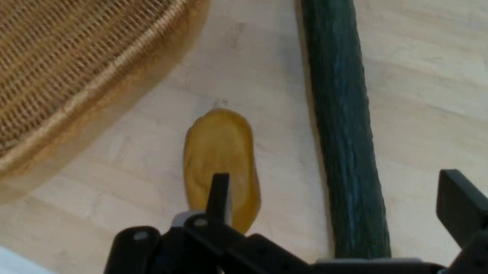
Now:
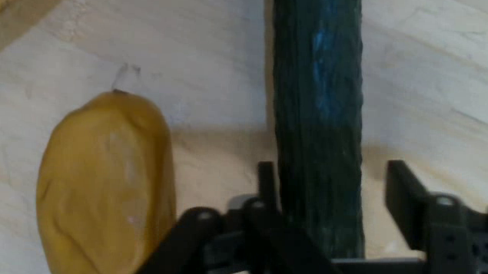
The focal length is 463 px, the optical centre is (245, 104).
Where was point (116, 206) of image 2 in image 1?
[230, 166]
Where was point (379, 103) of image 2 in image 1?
[381, 107]
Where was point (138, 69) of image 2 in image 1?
[226, 101]
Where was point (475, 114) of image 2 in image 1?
[443, 107]
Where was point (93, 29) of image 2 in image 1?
[196, 80]
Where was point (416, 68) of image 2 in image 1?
[401, 83]
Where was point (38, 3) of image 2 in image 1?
[161, 69]
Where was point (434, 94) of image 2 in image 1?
[415, 98]
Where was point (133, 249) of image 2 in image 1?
[242, 189]
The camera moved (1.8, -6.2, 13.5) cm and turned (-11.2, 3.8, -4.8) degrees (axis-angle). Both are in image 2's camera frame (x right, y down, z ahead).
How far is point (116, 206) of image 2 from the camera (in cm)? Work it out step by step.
Match in image 1: (230, 166)
Lens distortion: small
Corrected for the turn = (230, 166) rotated by (11.2, -3.8, 4.8) degrees = (198, 72)
Shift in y = 72 − 206 = -134 px
Pixels from centre = 72 − 104 = -32 px
Depth = (focal length × move down − pixels from centre × move ahead) ÷ shift = (463 × (-6.2) − (-32) × 13.5) ÷ (-134) = (-2870.6 − (-432)) ÷ (-134) = -2438.6 ÷ (-134) = 18.2 cm
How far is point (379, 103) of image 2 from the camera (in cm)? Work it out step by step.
Match in image 1: (381, 107)
Lens distortion: small
Corrected for the turn = (381, 107) rotated by (11.2, -3.8, 4.8) degrees = (353, 26)
Shift in y = 26 − 103 = -77 px
Pixels from centre = 26 − 104 = -78 px
Depth = (focal length × move down − pixels from centre × move ahead) ÷ shift = (463 × (-6.2) − (-78) × 13.5) ÷ (-77) = (-2870.6 − (-1053)) ÷ (-77) = -1817.6 ÷ (-77) = 23.6 cm
